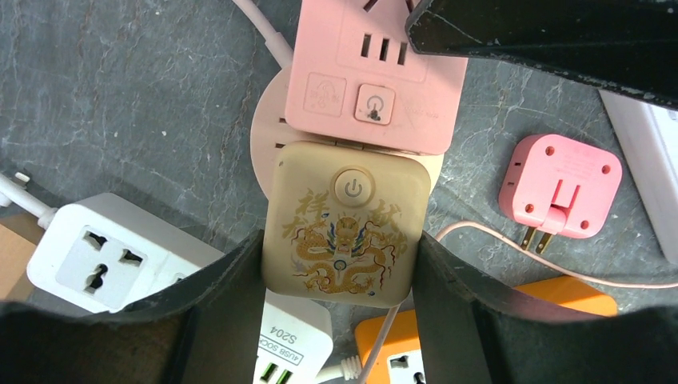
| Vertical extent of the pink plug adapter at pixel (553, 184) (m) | 0.016 |
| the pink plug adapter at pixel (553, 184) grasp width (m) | 0.067 |
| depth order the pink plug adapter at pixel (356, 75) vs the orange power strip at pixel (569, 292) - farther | orange power strip |
